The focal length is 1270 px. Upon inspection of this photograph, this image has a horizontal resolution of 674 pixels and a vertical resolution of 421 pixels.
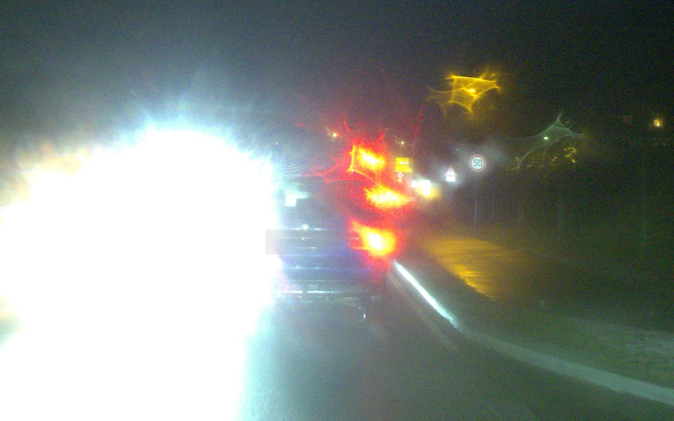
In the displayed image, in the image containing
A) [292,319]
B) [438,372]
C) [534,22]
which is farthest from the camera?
[534,22]

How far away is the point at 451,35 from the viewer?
146 ft

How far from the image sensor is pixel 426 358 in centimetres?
1183

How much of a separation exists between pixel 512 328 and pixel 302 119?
306 centimetres

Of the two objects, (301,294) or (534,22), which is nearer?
(301,294)

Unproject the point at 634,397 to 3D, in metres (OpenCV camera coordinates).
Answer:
(2.21, 1.37, 9.44)

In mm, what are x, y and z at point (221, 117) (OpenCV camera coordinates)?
(-1165, -938, 12844)

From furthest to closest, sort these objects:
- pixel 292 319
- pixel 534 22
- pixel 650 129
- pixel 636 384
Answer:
pixel 534 22 → pixel 650 129 → pixel 292 319 → pixel 636 384

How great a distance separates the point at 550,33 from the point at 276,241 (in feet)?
99.5

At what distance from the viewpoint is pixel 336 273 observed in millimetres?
12951

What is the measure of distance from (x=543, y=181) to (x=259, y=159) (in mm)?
32677

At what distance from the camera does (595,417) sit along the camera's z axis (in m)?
8.82

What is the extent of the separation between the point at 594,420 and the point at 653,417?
0.62 m

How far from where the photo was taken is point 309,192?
13.0 metres

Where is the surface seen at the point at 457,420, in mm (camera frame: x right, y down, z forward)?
(797, 1379, 8399)

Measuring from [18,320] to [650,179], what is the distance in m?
19.1

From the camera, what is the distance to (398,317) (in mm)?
12969

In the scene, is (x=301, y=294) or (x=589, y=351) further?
(x=301, y=294)

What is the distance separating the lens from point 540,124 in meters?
44.5

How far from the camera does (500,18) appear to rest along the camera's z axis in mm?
44389

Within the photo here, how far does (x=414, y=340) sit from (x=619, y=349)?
2.41m

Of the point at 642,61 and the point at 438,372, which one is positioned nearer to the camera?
the point at 438,372

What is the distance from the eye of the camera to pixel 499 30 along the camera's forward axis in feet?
146
